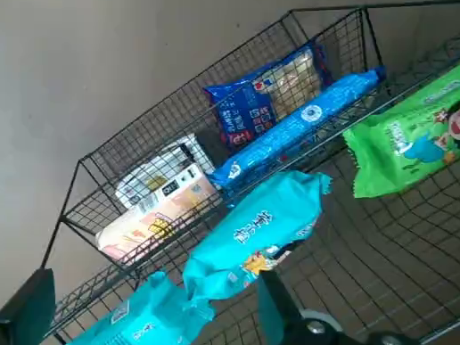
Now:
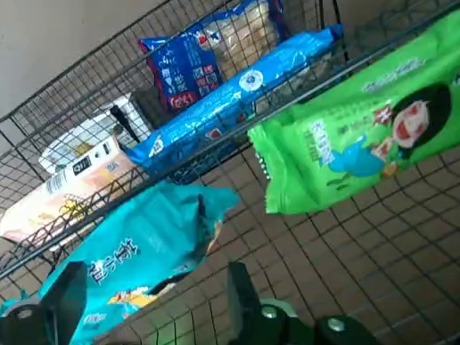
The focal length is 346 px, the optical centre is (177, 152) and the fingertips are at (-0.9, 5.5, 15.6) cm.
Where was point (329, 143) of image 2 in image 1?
[404, 137]
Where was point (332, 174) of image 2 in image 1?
[406, 160]
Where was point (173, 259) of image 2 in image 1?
[299, 223]
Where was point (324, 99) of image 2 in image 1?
[394, 110]
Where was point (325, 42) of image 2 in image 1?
[372, 80]
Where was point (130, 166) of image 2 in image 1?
[210, 189]
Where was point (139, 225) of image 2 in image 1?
[270, 201]
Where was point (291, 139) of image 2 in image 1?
[376, 135]
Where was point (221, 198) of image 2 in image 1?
[326, 180]
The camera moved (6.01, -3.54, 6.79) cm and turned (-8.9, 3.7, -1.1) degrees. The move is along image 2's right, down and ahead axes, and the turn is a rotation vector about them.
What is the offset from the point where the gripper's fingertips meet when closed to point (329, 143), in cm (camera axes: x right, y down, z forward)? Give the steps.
Same point in image 1: (404, 137)
Lens distortion: small
With the camera's turn undone = (404, 137) rotated by (8.9, -3.7, 1.1) degrees = (378, 88)
Disparity in y = 88 − 143 = -55 px
Pixels from centre = 88 − 152 = -64 px
Depth = (focal length × move down − pixels from centre × move ahead) / disparity = (346 × (-3.54) − (-64) × 6.79) / (-55) = (-1224.84 − (-434.56)) / (-55) = -790.28 / (-55) = 14.4 cm
Right of the camera = (x − centre x) × depth / focal length = (329 − 177) × 14.4 / 346 = 6.3 cm
Down from the camera = (y − centre y) × depth / focal length = (143 − 152) × 14.4 / 346 = -0.4 cm
From the fingertips = (right, down, depth) − fingertips = (6.3, -0.4, 14.4) − (-0.9, 5.5, 15.6) = (7.2, -5.9, -1.2) cm
If I closed now, would that point be between the fingertips? no
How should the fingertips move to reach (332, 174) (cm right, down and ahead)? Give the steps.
Same point in image 1: (406, 160)
Lens distortion: small
With the camera's turn undone = (406, 160) rotated by (8.9, -3.7, 1.1) degrees = (377, 111)
Disparity in y = 111 − 174 = -63 px
Pixels from centre = 111 − 152 = -41 px
Depth = (focal length × move down − pixels from centre × move ahead) / disparity = (346 × (-3.54) − (-41) × 6.79) / (-63) = (-1224.84 − (-278.39)) / (-63) = -946.45 / (-63) = 15.0 cm
Right of the camera = (x − centre x) × depth / focal length = (332 − 177) × 15.0 / 346 = 6.7 cm
Down from the camera = (y − centre y) × depth / focal length = (174 − 152) × 15.0 / 346 = 1.0 cm
From the fingertips = (right, down, depth) − fingertips = (6.7, 1.0, 15.0) − (-0.9, 5.5, 15.6) = (7.6, -4.5, -0.6) cm
If I closed now, would that point be between the fingertips? no
